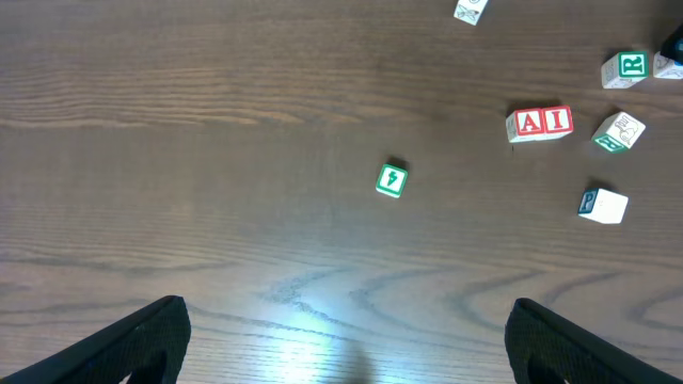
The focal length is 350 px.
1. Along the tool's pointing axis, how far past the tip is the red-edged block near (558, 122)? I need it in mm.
305 mm.
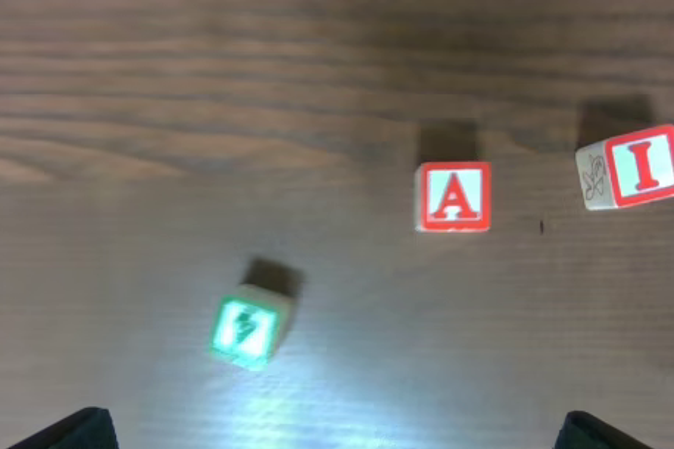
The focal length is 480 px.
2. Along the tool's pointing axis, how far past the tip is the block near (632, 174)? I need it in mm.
127 mm.
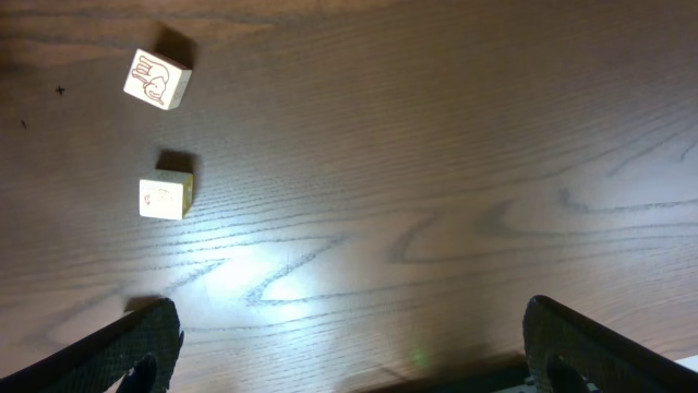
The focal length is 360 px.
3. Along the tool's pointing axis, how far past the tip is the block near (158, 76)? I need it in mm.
174 mm.
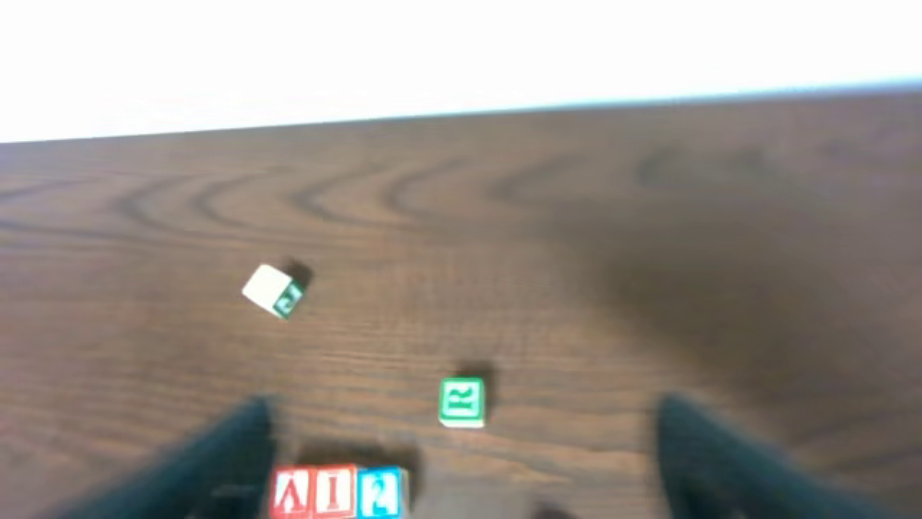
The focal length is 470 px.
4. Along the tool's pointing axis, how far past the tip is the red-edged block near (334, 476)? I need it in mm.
154 mm.
